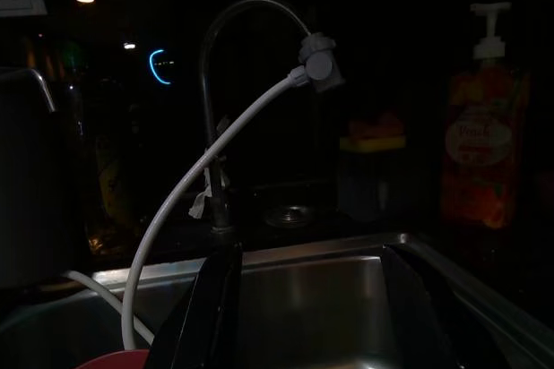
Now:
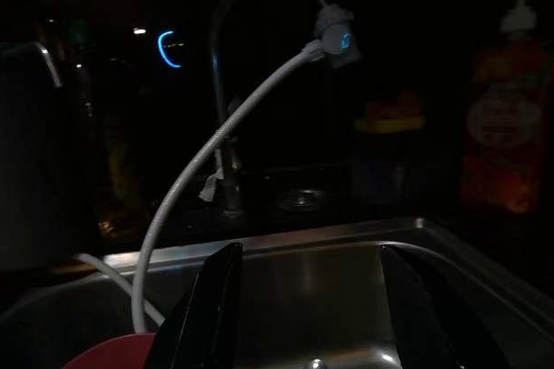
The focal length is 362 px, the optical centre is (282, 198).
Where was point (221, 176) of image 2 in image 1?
[210, 194]
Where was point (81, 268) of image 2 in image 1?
[69, 285]
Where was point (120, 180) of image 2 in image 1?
[110, 198]
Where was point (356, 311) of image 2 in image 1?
[342, 325]
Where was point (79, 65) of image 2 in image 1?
[71, 87]
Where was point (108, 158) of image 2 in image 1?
[98, 176]
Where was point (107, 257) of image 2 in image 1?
[95, 274]
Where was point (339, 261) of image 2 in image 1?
[325, 276]
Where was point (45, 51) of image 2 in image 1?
[41, 77]
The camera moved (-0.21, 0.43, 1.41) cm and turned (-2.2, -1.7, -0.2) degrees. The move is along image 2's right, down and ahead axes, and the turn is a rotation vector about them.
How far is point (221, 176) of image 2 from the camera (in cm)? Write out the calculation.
Match in image 1: (210, 194)
Lens distortion: small
With the camera's turn undone = (210, 194) rotated by (2.2, 1.7, 0.2) degrees = (221, 180)
Parallax in y = 180 - 176 = 4 px, too small to triangulate
Depth by eye ≈ 45.4 cm
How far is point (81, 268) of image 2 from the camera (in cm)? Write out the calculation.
Match in image 1: (69, 285)
Lens distortion: small
With the camera's turn undone = (69, 285) rotated by (2.2, 1.7, 0.2) degrees = (85, 268)
Parallax in x = 85 - 81 = 4 px, too small to triangulate
Depth by eye ≈ 44.0 cm
